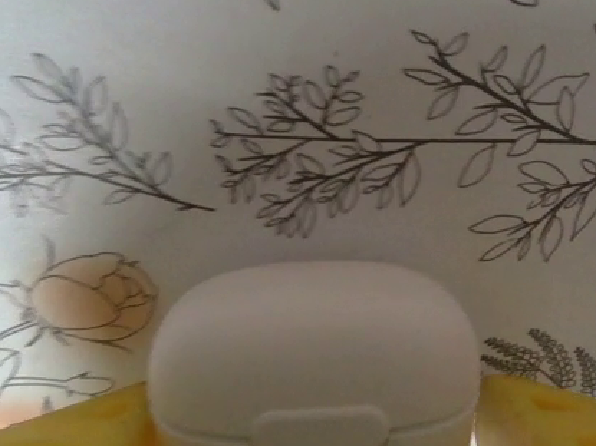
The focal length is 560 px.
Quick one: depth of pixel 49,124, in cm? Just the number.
7.6
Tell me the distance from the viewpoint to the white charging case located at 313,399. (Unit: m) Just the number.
0.072
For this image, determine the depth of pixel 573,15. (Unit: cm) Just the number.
6.9
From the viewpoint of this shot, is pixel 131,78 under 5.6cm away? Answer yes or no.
No.
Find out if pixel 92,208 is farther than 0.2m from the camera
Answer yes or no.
No.
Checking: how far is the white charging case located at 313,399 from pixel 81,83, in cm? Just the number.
5.1
